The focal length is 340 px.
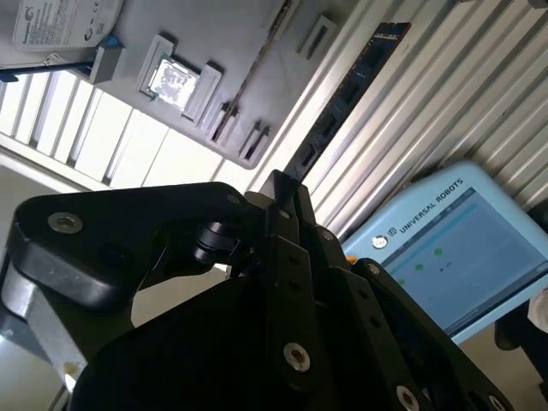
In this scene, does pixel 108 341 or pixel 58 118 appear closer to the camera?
pixel 108 341

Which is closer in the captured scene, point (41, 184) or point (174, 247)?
point (174, 247)

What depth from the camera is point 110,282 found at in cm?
6.6

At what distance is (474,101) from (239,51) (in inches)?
9.28

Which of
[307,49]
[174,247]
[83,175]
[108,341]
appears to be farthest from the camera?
[83,175]

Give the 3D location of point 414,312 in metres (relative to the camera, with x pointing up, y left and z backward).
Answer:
(-0.032, -0.042, -0.100)

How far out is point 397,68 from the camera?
0.319 meters

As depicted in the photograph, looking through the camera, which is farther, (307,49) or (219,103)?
(219,103)

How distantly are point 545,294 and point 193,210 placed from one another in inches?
36.76

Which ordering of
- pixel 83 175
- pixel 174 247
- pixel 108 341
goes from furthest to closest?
pixel 83 175 → pixel 174 247 → pixel 108 341

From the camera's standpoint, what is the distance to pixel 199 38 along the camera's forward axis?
11.86 inches

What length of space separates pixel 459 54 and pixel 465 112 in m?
0.057

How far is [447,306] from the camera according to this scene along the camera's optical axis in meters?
0.419

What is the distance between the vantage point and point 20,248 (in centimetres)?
6.5

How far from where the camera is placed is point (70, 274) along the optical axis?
0.214 feet

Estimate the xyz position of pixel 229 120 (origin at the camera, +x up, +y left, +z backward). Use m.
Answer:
(0.078, 0.041, -0.313)

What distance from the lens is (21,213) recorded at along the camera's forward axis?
6.8cm

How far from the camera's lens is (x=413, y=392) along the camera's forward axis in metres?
0.064

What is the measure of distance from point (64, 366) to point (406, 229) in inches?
13.81

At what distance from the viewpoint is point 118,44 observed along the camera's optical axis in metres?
0.301

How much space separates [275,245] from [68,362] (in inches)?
2.08

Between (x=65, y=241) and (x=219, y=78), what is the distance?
26.9cm

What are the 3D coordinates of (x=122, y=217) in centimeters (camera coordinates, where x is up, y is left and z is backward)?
(-0.3, 3.6, -8.2)
